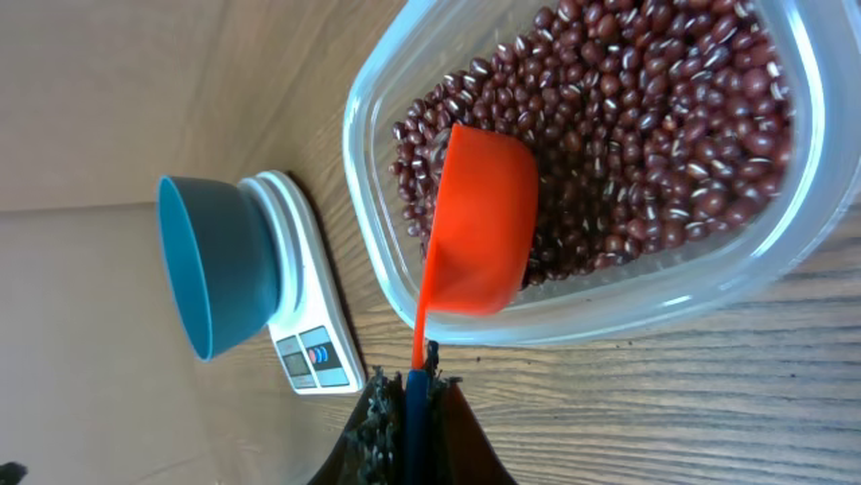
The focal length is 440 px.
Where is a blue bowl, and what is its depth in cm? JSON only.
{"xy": [217, 240], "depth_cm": 33.2}
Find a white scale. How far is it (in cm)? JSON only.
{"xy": [312, 338], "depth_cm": 39.5}
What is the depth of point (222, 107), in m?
0.554
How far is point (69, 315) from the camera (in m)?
0.927
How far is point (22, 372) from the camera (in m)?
0.867
